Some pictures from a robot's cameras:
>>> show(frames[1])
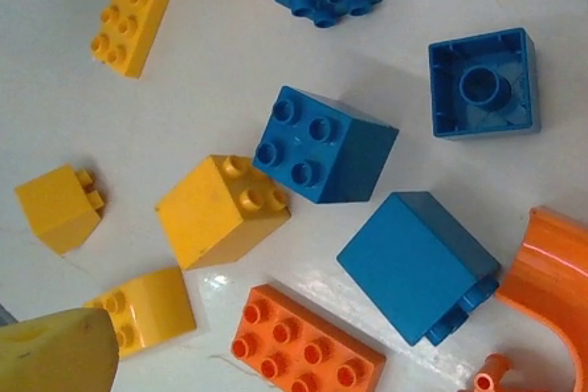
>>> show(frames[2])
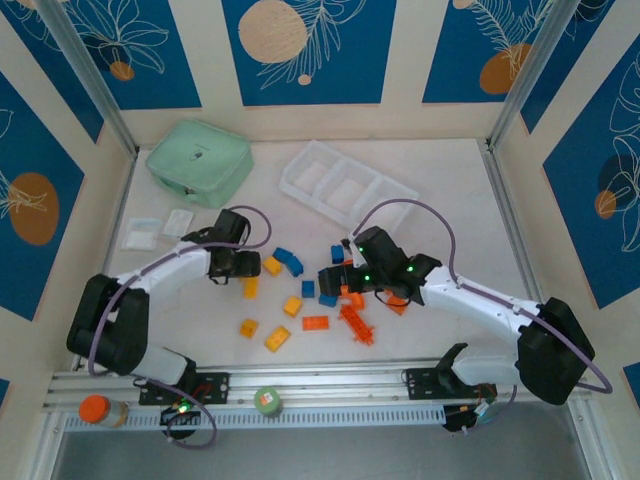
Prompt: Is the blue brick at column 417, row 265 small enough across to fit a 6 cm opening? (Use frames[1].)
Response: Yes.

